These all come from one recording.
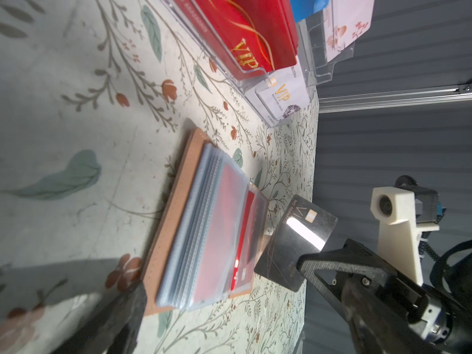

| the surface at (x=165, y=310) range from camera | 119 millimeters. |
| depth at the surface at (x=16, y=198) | 66 millimeters. |
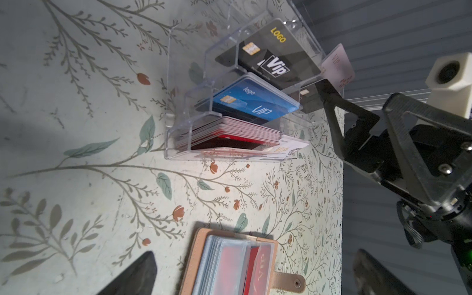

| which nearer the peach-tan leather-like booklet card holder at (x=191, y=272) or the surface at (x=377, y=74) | The peach-tan leather-like booklet card holder at (x=191, y=272). |
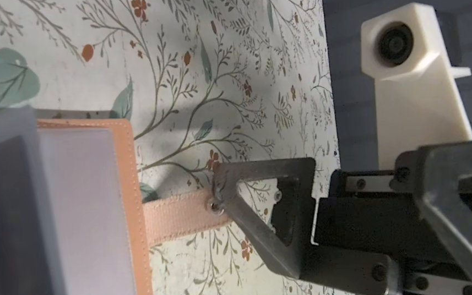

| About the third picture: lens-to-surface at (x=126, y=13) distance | 195 millimeters. |
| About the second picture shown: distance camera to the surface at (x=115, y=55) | 143 millimeters. |
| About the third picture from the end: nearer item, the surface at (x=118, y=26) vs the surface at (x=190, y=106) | The surface at (x=118, y=26). |
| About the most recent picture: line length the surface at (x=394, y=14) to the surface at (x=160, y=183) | 149 millimeters. |
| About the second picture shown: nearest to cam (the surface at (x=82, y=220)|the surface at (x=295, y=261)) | The surface at (x=82, y=220). |
